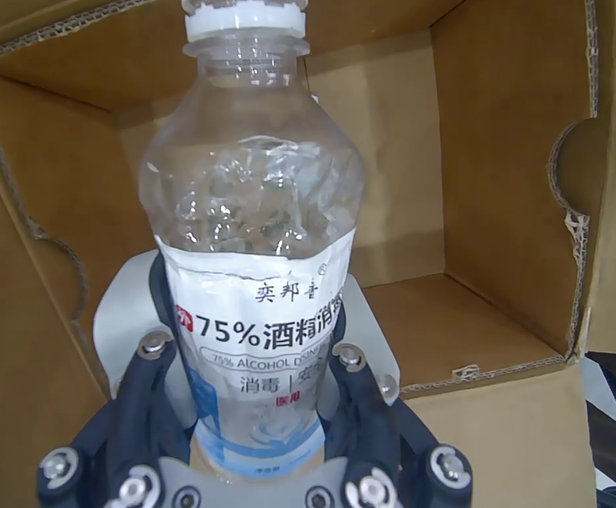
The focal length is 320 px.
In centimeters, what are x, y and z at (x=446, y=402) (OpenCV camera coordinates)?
(8.3, 8.9, 19.3)

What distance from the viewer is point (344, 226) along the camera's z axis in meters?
0.088

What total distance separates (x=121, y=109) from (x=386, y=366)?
30.0 cm

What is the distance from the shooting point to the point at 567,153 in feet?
0.637

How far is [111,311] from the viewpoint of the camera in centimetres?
9.3

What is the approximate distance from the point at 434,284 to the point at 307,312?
0.896 feet

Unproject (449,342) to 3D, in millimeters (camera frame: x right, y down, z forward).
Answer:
(103, 65, 242)

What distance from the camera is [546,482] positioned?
191 mm

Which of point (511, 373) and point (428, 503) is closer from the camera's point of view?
point (428, 503)

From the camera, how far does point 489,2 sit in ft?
0.722

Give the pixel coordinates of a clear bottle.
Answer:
(250, 193)

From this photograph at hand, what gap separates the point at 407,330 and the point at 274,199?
8.70 inches

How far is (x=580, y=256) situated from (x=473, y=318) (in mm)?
88

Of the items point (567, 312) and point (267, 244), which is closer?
point (267, 244)

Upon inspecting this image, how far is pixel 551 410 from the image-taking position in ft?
0.650

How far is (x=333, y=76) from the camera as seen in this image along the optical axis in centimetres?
29.4

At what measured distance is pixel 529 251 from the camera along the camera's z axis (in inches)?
9.22
